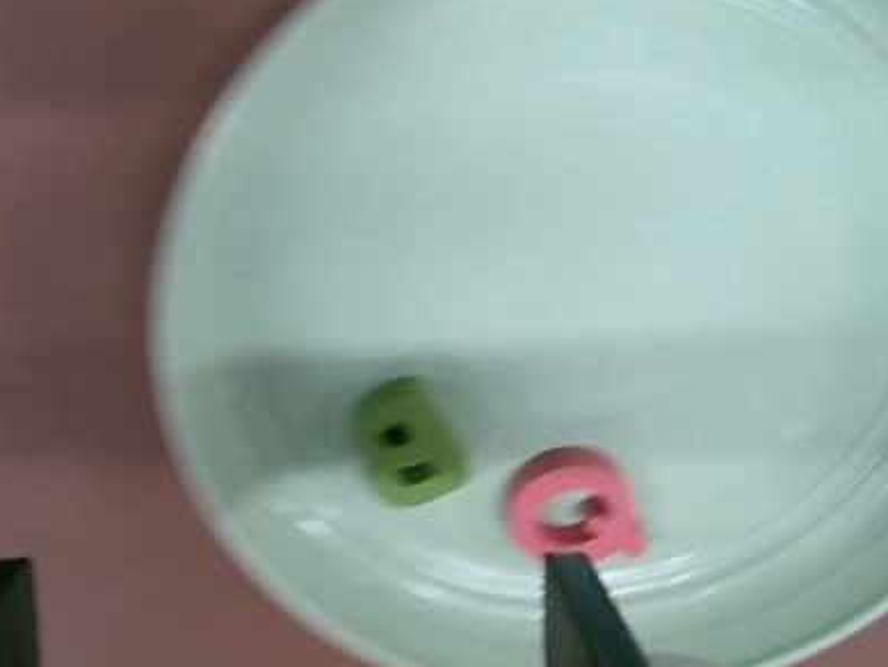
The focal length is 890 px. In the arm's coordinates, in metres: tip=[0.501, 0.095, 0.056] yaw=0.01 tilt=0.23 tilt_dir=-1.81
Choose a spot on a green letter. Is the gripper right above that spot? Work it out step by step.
Green letter: at (409, 439)
Spot straight below the gripper: (314, 413)
Gap right in the picture ≈ 0.024 m
Gap up in the picture ≈ -0.005 m
Picture right, in the arm's axes = (cos(yaw), sin(yaw)) = (cos(0.01), sin(0.01)) = (1.000, 0.010)
Picture up, in the arm's axes = (-sin(yaw), cos(yaw)) = (-0.010, 1.000)
Move = gap right × picture right + gap up × picture up = 0.024 × (1.000, 0.010) + (-0.005) × (-0.010, 1.000) = (0.024, -0.005) m
New position = tip + move = (0.501, 0.095) + (0.024, -0.005) = (0.525, 0.090) m
Length of the move = √(0.024² + (-0.005)²) = 0.025 m
Lined up (within 0.02 m)? 0.025 ≥ 0.02, so no
